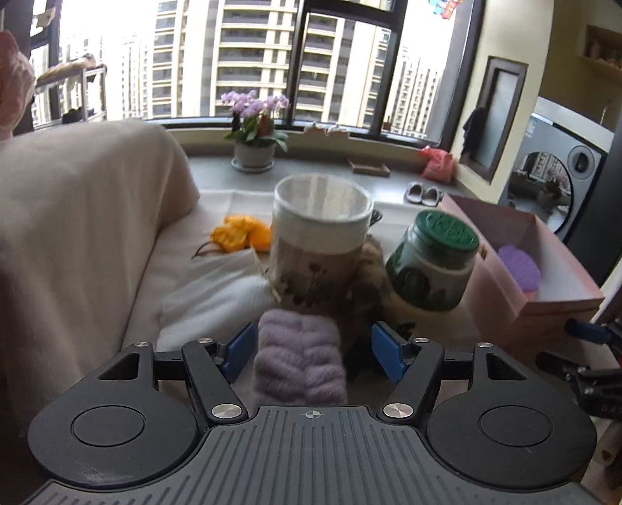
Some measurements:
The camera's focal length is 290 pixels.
1. how far past point (463, 229) is point (528, 145), depth-wise
I need it in feet. No need to be exact. Leave out the unit.
4
2. I'd like to know the distance between point (438, 187) and point (439, 68). I need it in feet. No need to be exact. Leave out the unit.
3
3. How far off is point (439, 68) from whoever took this picture (feet)? No need to be exact. Leave out the unit.
6
